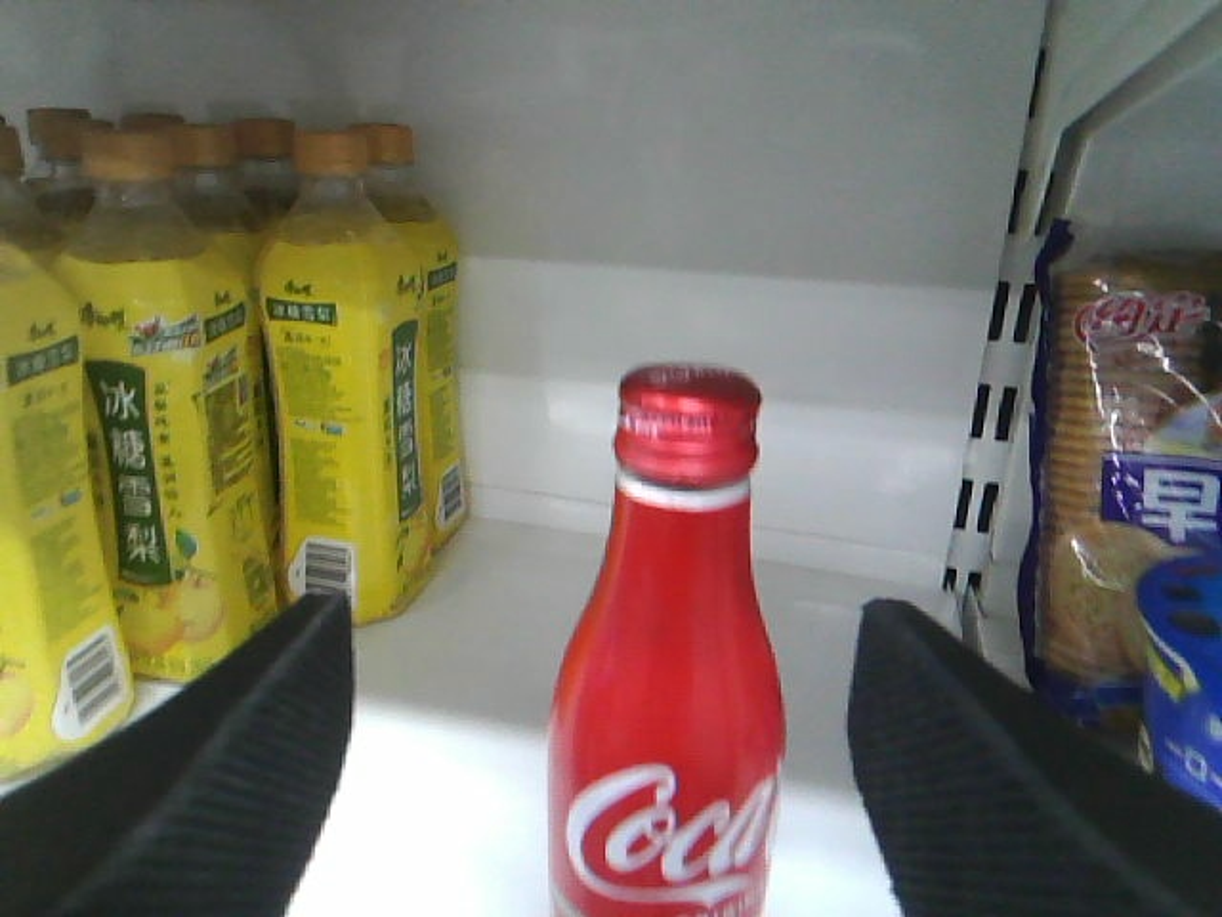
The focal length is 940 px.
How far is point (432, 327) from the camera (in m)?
0.468
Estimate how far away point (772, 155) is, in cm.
43.9
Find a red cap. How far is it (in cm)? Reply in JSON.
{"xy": [684, 434], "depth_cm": 17.2}
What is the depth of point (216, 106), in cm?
50.8
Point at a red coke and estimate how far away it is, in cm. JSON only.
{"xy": [669, 715], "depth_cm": 18.2}
